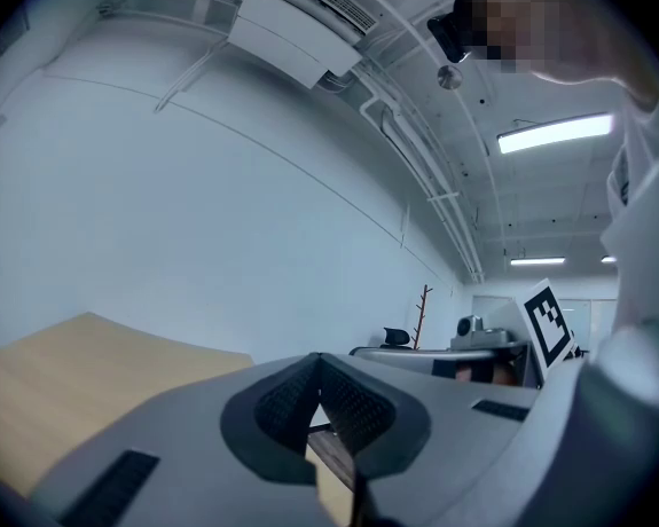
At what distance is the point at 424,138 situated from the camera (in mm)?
1501

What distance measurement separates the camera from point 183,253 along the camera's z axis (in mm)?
723

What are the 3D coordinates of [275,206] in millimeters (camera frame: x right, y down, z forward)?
(-343, -368, 1053)

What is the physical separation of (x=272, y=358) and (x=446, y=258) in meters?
3.425

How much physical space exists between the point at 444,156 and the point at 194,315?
2744 mm

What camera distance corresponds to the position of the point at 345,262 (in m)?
1.416

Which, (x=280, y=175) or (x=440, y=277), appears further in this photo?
(x=440, y=277)

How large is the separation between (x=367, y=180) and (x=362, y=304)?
3.951 ft

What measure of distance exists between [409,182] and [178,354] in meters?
2.900

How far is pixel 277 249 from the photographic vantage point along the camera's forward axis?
3.483 feet

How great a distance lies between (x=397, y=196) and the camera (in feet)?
6.472

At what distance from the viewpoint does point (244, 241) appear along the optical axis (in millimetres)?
932

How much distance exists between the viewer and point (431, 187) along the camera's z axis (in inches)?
67.11

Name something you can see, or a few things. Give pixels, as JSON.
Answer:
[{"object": "table", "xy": [63, 364]}]

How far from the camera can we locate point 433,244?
2.639 metres

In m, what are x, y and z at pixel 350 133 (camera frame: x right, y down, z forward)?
(0.229, -1.330, 1.541)

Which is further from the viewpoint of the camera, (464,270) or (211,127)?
(464,270)
